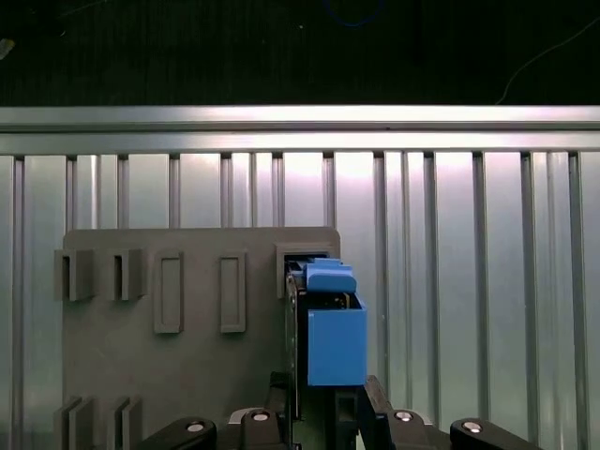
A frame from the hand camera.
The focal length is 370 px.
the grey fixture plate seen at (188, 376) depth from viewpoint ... 27.4 centimeters
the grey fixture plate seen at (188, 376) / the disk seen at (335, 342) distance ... 19.2 centimeters
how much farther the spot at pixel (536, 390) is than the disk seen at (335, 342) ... 16.7 centimeters
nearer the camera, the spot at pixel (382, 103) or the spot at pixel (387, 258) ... the spot at pixel (387, 258)
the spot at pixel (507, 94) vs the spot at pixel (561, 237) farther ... the spot at pixel (507, 94)
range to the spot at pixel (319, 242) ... 28.0 centimeters
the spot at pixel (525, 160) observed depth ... 29.8 centimeters
